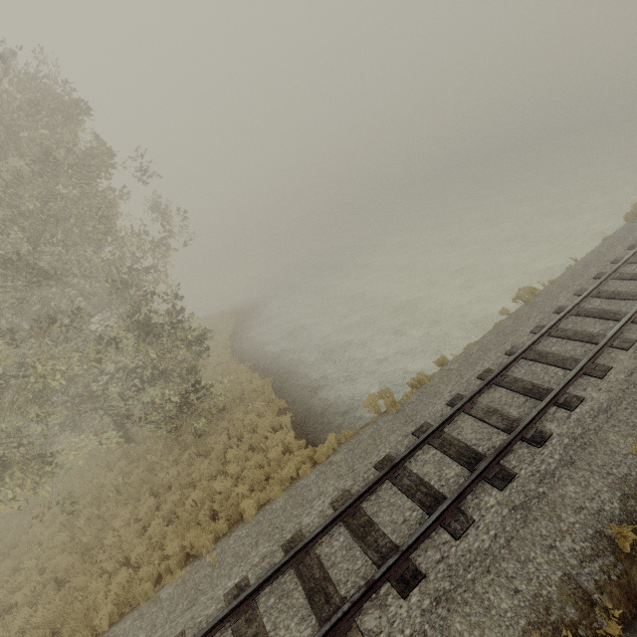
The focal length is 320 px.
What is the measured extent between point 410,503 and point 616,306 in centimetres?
941

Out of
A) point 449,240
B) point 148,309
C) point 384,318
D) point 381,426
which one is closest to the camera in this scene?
point 381,426

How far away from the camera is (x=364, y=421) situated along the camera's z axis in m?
10.9

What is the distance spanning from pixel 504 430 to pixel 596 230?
1838 cm

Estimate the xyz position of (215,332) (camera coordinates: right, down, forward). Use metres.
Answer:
(-8.22, 1.15, 25.41)

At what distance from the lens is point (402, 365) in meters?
13.3

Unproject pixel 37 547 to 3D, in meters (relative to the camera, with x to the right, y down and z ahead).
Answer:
(-9.52, 7.77, 10.78)

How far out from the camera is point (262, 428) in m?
12.0

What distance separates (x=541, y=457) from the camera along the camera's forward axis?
6.82 metres

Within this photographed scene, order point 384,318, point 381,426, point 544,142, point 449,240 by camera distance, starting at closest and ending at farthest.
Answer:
point 381,426 < point 384,318 < point 449,240 < point 544,142

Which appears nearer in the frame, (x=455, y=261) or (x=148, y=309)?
(x=148, y=309)

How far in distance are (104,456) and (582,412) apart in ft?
58.0

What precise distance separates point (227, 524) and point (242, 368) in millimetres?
9368

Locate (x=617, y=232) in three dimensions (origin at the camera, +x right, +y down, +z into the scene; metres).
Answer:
(14.47, -4.16, 15.41)

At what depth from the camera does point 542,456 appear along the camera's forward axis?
269 inches

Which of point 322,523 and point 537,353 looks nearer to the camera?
point 322,523

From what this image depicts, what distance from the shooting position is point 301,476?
921 centimetres

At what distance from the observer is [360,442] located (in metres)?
9.28

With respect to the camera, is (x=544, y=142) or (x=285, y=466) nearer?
(x=285, y=466)

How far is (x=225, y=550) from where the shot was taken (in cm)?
775

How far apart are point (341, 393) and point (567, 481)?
7643 mm
